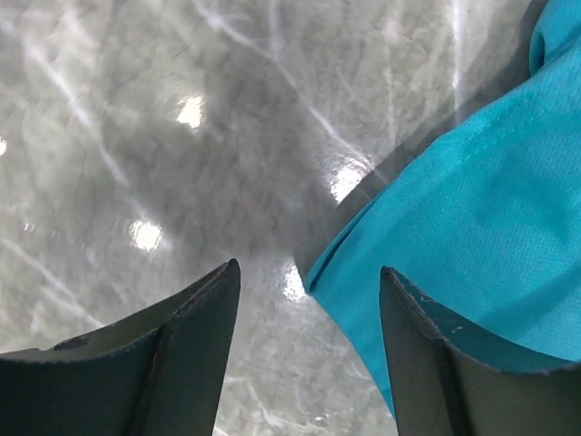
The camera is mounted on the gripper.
- Tell me the gap between the fingertips and the cloth located at (510, 236). Don't use digits.
- eight centimetres
